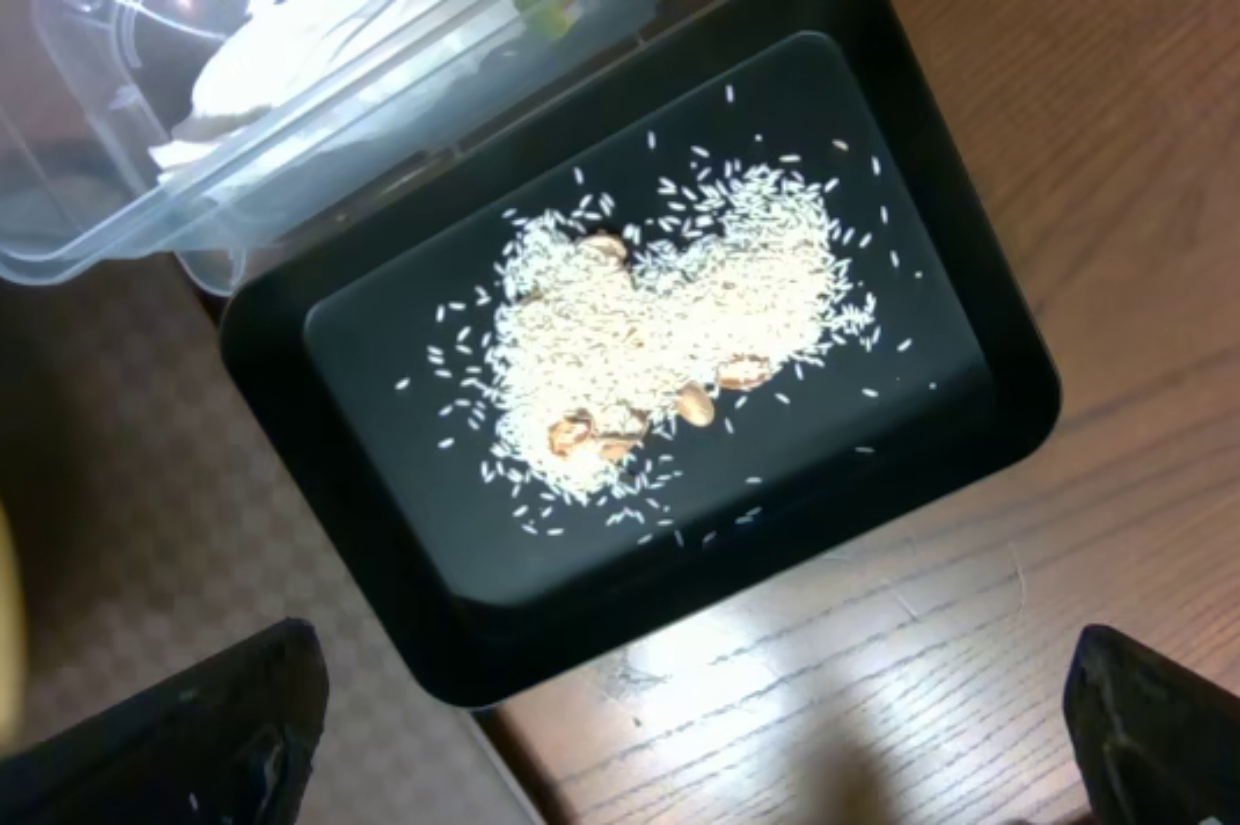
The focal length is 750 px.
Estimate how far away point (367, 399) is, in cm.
31.9
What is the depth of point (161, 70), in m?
0.297
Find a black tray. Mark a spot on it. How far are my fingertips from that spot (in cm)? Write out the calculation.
Where the fingertips would meet: at (684, 690), depth ≈ 9.5 cm
Black tray: at (504, 603), depth ≈ 33.3 cm
Ahead = object depth − fingertip depth = 33.3 − 9.5 = 23.8 cm
Right of the fingertips ≈ -8.0 cm
Down from the fingertips ≈ 4.9 cm
Straight-line distance = √(ahead² + right² + down²) = √(23.8² + (-8.0)² + 4.9²) = 25.6 cm
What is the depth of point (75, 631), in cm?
34.6
